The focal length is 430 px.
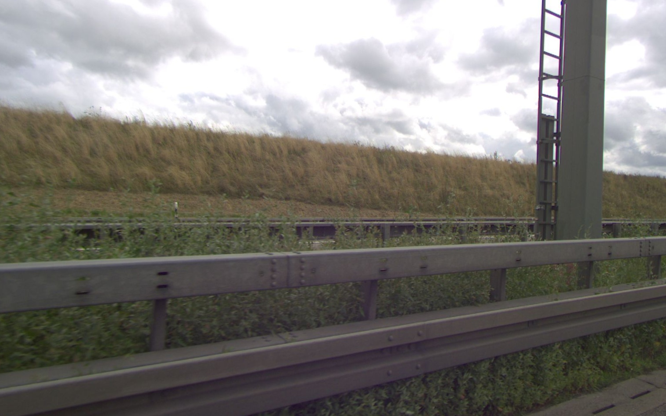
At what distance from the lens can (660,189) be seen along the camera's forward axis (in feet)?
183

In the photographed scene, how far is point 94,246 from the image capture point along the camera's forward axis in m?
2.96

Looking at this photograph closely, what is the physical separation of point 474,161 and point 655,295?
3670 cm

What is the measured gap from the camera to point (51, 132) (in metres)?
22.1

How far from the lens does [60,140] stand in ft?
70.5

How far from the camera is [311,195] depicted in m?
25.8

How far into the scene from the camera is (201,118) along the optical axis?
28236 mm

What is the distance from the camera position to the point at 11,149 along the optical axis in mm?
20111

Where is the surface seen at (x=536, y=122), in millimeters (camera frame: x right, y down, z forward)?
(2808, -1125, 5957)

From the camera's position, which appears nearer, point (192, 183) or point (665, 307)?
point (665, 307)

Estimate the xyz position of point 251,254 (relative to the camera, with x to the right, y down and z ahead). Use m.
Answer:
(-0.53, 0.29, 2.78)

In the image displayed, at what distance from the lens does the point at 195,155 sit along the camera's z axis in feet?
78.7

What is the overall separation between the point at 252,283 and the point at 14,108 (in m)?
26.2

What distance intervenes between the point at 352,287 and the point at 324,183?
24.4 m

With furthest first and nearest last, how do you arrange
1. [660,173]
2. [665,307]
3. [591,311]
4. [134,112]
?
1. [660,173]
2. [134,112]
3. [665,307]
4. [591,311]

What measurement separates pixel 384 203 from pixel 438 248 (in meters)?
22.7

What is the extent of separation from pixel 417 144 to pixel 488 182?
22.7 feet

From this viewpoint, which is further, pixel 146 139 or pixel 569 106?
pixel 146 139

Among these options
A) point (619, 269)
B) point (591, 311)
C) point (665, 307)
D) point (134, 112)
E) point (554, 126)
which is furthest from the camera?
point (134, 112)

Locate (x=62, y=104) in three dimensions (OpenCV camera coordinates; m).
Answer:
(-15.12, -5.55, 24.03)

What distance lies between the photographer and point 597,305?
3807mm

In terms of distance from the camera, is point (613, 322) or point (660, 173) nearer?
point (613, 322)

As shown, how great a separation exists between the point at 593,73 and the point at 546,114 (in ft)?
2.54
